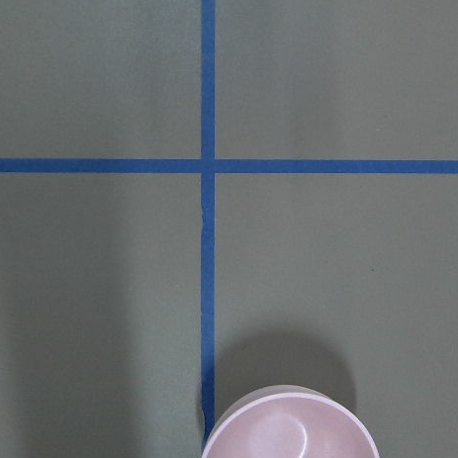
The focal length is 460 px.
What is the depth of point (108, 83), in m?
0.330
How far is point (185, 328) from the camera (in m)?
0.342
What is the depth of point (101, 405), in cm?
34.0
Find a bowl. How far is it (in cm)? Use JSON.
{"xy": [281, 423], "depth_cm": 34.3}
